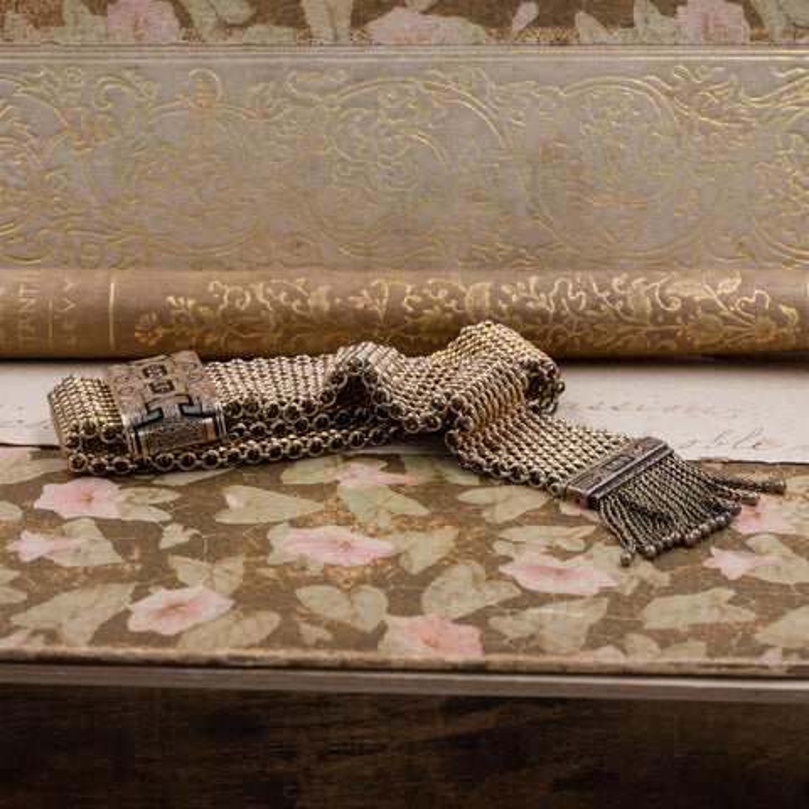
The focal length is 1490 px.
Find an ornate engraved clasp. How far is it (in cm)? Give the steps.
Pixel: (166, 403)
Edge pixels: (105, 376), (225, 428)
Apparent size = sqrt((225 - 105)^2 + (428 - 376)^2) = 131 px
Actual size: about 2.2 cm
Distance from the camera = focal length * actual size / apparent size = 1490 * 2.2 / 131 = 25.0 cm
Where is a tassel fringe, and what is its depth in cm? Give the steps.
Pixel: (676, 506)
Edge pixels: (607, 523), (782, 481)
Apparent size = sqrt((782 - 607)^2 + (523 - 481)^2) = 180 px
Actual size: about 2.9 cm
Distance from the camera = focal length * actual size / apparent size = 1490 * 2.9 / 180 = 24.0 cm
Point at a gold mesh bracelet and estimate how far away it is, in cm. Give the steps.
Pixel: (388, 408)
Edge pixels: (54, 388), (782, 484)
Apparent size = sqrt((782 - 54)^2 + (484 - 388)^2) = 734 px
Actual size: about 12.6 cm
Distance from the camera = focal length * actual size / apparent size = 1490 * 12.6 / 734 = 25.6 cm
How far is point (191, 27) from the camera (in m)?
0.31
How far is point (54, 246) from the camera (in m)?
0.32
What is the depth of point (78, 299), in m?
0.29
